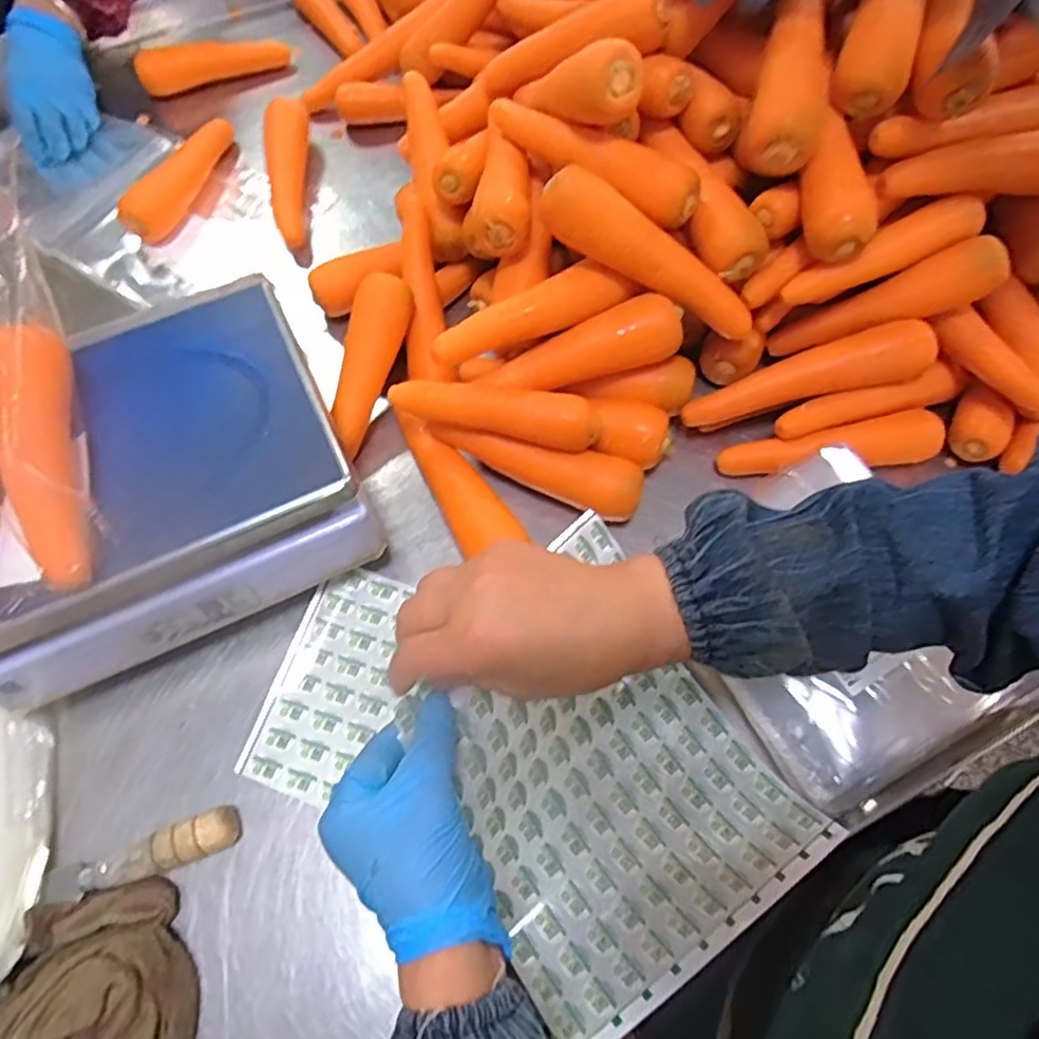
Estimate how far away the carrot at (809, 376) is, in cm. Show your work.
Opposite edges: (682, 410), (937, 346)
Physical span ≈ 21.4 cm
Apparent span = √((937 − 682)² + (410 − 346)²) = 263 px
Focal length ≈ 660 px
Depth = focal length × physical span / apparent span = 660 × 21.4 / 263 = 53.7 cm
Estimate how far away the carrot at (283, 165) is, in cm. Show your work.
Opposite edges: (291, 97), (291, 252)
Physical span ≈ 16.4 cm
Apparent span = 252 − 97 = 155 px
Depth = focal length × physical span / apparent span = 660 × 16.4 / 155 = 69.8 cm
